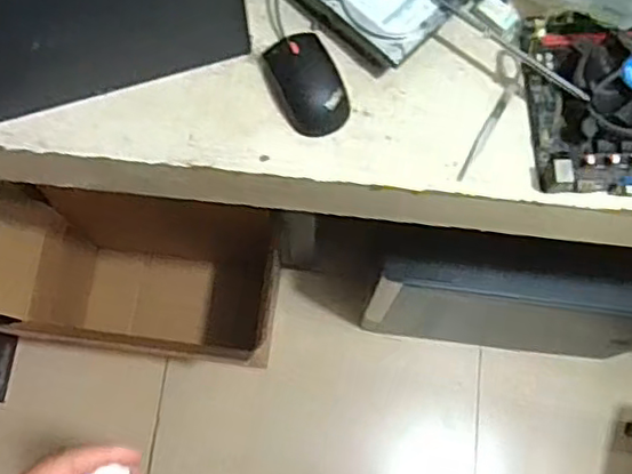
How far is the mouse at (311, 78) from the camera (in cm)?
63.7
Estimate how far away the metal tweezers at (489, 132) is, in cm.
63.8
